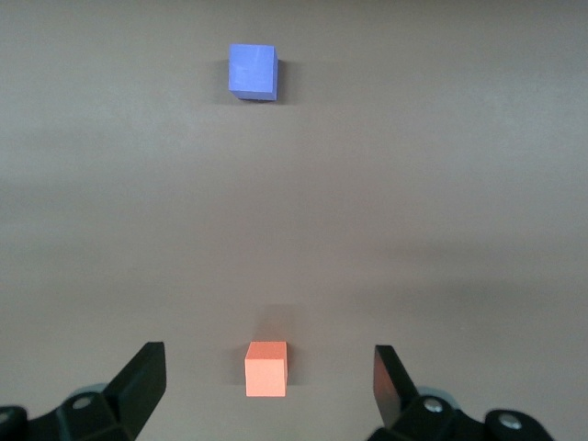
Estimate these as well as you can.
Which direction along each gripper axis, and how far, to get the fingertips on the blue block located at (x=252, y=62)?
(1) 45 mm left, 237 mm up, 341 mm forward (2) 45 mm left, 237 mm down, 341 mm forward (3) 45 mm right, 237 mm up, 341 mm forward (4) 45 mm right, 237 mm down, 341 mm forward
(1)
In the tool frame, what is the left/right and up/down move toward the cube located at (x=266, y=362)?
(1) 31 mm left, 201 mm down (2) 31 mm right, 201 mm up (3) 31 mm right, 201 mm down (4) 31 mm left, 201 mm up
(1)
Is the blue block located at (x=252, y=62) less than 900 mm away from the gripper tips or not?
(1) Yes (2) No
(1)
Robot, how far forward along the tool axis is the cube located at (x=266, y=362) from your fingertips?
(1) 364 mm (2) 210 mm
(1)
